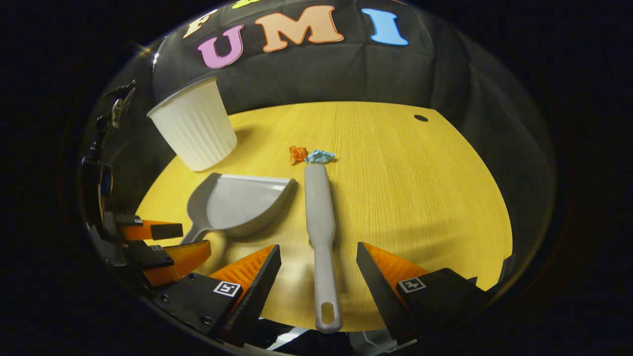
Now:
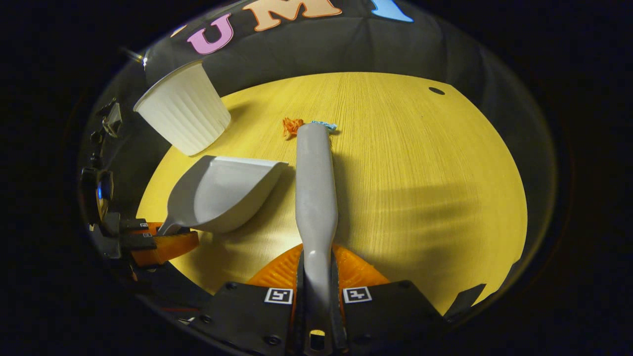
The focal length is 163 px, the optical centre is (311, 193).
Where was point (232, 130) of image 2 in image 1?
[238, 152]
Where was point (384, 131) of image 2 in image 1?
[373, 158]
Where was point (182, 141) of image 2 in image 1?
[191, 156]
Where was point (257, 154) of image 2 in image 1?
[267, 174]
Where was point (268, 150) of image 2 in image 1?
[277, 172]
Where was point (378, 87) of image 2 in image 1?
[369, 118]
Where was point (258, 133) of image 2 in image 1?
[265, 156]
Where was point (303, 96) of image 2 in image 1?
[304, 125]
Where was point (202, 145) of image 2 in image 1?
[210, 163]
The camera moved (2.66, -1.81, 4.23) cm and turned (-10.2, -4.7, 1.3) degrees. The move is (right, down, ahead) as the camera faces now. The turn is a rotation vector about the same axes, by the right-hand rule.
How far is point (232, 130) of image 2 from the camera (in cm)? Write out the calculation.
Match in image 1: (238, 152)
Lens distortion: too large to triangulate
Depth ~ 32.3 cm
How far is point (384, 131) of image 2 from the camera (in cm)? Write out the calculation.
Match in image 1: (373, 158)
Lens distortion: too large to triangulate
Depth ~ 22.5 cm
